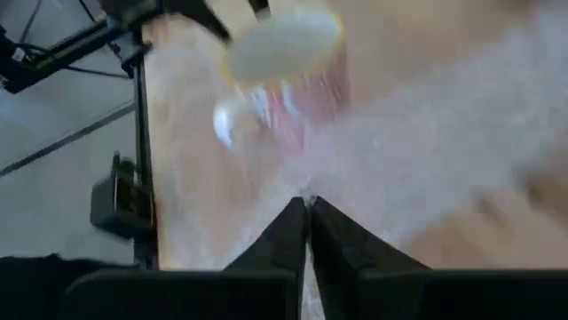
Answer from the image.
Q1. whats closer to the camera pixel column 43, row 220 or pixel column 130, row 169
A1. I'd say pixel column 130, row 169.

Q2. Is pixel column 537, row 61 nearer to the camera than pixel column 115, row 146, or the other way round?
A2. It's pixel column 537, row 61.

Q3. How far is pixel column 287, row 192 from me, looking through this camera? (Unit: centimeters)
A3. It's roughly 25.0 centimeters from the lens.

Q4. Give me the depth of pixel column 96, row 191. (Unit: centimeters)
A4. 25.4 centimeters.

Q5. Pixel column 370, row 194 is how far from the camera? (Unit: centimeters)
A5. Depth: 22.5 centimeters.

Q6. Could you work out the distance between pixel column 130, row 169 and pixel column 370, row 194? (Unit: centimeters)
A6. About 24.2 centimeters.

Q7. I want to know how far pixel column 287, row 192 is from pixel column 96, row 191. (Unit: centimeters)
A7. The distance is about 17.1 centimeters.

